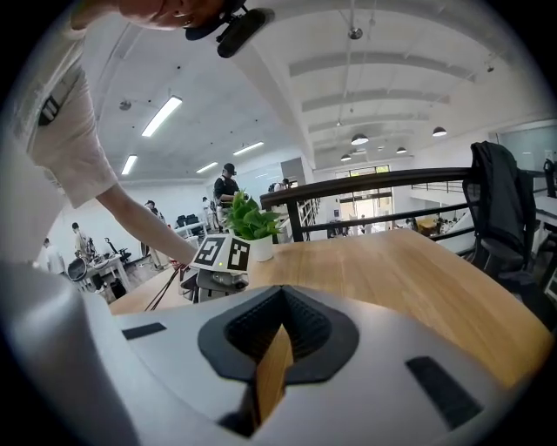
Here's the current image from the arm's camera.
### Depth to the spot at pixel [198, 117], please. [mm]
The spot at pixel [198, 117] sits about 2800 mm away.

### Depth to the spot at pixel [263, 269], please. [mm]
The spot at pixel [263, 269] sits about 444 mm away.

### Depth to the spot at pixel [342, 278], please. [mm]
The spot at pixel [342, 278] sits about 313 mm away.

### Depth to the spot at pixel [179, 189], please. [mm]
The spot at pixel [179, 189] sits about 5411 mm away.

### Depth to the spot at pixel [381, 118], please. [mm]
The spot at pixel [381, 118] sits about 3591 mm away.

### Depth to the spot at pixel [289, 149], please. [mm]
The spot at pixel [289, 149] sits about 5313 mm away.

